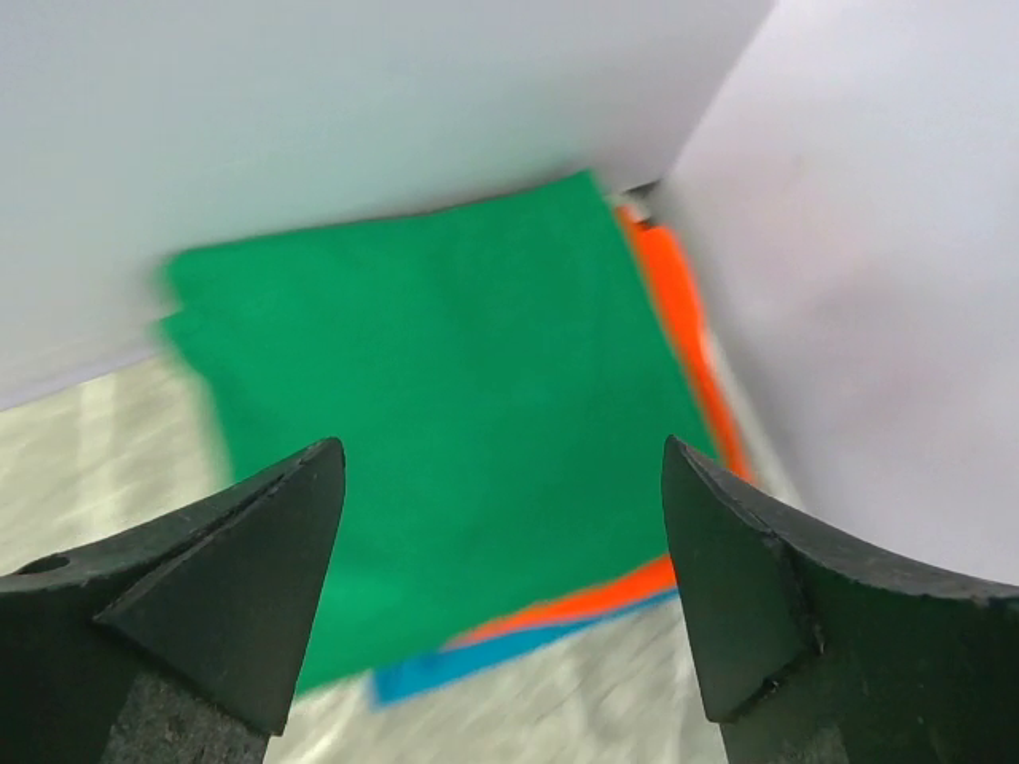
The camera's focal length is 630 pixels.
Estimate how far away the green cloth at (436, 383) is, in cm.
29.7
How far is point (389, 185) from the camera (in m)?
0.287
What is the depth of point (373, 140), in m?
0.251
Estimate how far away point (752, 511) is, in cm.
9.9
